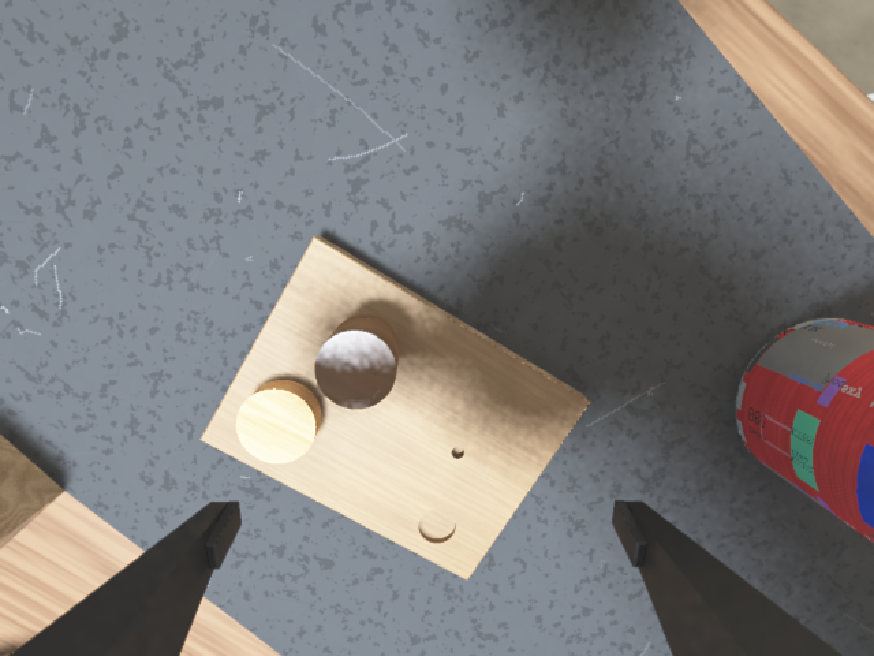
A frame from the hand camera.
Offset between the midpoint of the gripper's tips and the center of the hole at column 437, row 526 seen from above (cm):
5.1
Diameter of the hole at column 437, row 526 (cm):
1.5
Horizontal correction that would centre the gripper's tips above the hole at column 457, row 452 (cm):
2.4
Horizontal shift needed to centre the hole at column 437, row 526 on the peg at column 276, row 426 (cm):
7.4
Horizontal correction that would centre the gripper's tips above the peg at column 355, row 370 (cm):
3.1
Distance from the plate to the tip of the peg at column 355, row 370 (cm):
2.9
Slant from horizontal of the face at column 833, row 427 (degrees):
90
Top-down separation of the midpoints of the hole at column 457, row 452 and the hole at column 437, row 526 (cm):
3.2
